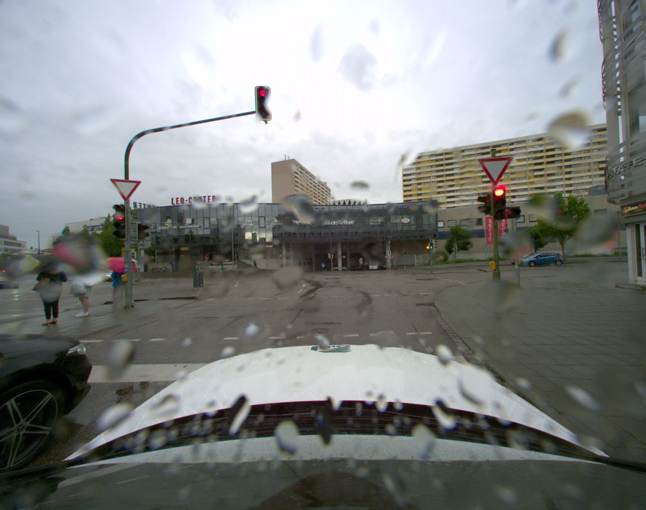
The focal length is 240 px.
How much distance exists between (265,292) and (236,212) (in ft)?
116

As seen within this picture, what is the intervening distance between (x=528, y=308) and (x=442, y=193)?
362cm

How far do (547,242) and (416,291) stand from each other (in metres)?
47.1

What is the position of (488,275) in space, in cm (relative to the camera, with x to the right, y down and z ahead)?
(1114, 150, 1671)

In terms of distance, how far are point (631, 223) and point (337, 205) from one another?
4016 cm

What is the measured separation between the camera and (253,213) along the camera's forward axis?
4326 cm

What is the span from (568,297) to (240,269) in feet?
143

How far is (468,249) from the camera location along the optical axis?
1975 inches

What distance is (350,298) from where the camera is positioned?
8.90 m

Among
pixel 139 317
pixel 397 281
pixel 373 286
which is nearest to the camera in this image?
pixel 139 317

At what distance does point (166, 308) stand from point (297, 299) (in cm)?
425

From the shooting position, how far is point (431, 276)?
1798 cm

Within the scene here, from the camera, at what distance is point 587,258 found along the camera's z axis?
33.8 metres

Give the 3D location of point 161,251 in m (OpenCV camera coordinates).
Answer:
(-38.33, -0.51, 55.82)

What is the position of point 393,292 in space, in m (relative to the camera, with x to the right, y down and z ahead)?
(2.70, 1.59, 9.92)

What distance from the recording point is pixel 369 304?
304 inches

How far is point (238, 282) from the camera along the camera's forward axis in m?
19.3

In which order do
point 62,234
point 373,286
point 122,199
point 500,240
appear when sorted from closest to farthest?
point 122,199 → point 373,286 → point 500,240 → point 62,234

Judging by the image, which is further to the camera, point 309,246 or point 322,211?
point 309,246

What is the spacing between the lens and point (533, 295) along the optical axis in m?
7.86

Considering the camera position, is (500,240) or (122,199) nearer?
(122,199)

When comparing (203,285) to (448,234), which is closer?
(203,285)

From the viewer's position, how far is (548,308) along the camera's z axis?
6.11 m
